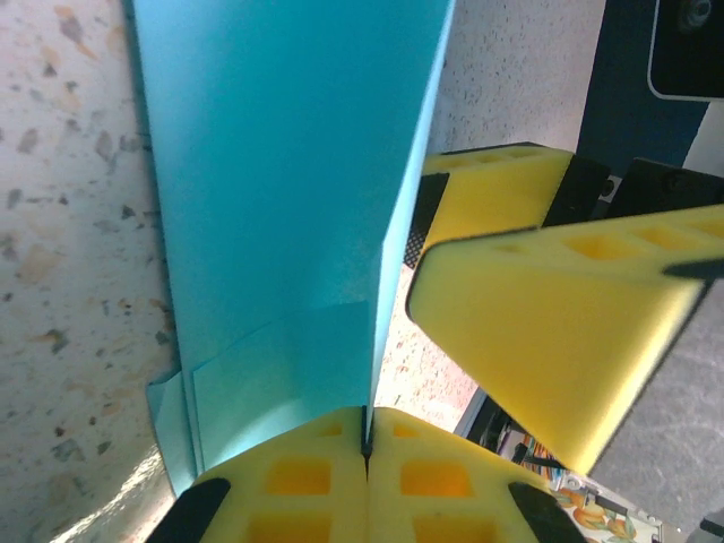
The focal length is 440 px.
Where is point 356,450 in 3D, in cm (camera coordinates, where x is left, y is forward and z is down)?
(0.1, 7.1, 2.9)

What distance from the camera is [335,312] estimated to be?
0.088 meters

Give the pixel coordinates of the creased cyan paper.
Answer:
(272, 170)

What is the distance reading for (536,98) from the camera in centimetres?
28.6

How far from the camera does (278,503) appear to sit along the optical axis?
0.191 ft

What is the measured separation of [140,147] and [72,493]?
2.15 inches

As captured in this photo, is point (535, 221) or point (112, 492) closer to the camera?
point (112, 492)

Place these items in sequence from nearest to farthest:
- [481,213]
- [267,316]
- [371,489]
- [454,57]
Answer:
1. [371,489]
2. [267,316]
3. [481,213]
4. [454,57]

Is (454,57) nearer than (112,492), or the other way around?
(112,492)

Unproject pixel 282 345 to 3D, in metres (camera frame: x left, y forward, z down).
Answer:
(0.017, 0.092, 0.016)

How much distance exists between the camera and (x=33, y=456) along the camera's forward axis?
6.1 centimetres

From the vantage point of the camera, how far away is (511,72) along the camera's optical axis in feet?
0.733

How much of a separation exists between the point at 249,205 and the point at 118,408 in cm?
4.0

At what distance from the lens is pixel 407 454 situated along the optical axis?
7.1 cm

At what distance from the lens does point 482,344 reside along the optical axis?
73mm

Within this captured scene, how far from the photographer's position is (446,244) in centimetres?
7.7

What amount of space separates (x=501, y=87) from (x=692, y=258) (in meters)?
0.173
